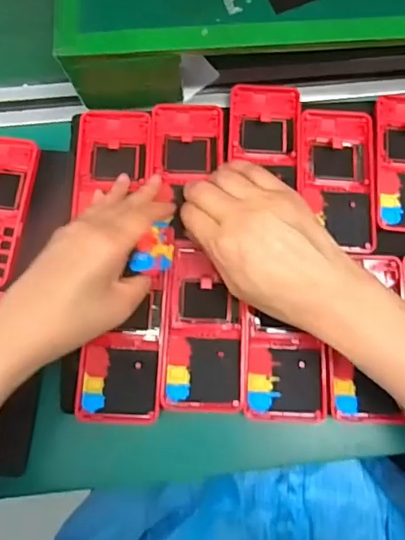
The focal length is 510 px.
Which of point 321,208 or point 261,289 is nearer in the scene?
point 261,289

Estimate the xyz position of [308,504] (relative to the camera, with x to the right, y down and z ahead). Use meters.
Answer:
(0.086, 0.182, 0.460)

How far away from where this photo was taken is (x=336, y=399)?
417mm

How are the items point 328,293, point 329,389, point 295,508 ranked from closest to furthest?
point 328,293 < point 329,389 < point 295,508

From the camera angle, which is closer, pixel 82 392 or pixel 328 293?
pixel 328 293

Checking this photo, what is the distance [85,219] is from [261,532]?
0.904ft

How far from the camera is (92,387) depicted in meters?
0.415

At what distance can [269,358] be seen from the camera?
0.418 meters

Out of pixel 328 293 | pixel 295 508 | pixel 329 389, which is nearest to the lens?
pixel 328 293

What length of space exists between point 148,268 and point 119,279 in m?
0.023

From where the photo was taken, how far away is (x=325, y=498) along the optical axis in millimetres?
459

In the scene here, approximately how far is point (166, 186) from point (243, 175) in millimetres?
82

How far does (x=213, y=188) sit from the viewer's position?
371 millimetres

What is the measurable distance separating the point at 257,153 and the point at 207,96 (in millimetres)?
77

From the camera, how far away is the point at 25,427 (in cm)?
43.1

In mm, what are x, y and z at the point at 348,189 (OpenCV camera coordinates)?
(126, -71, 436)

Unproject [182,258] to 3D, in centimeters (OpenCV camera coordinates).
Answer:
(-1.6, -1.3, 43.6)

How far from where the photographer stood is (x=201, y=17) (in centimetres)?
37.1

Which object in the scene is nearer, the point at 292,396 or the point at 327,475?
the point at 292,396

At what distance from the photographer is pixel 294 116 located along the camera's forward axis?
0.437 metres

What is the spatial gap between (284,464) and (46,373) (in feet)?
0.710

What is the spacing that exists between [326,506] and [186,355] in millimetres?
169

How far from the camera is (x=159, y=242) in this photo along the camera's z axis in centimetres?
38.8
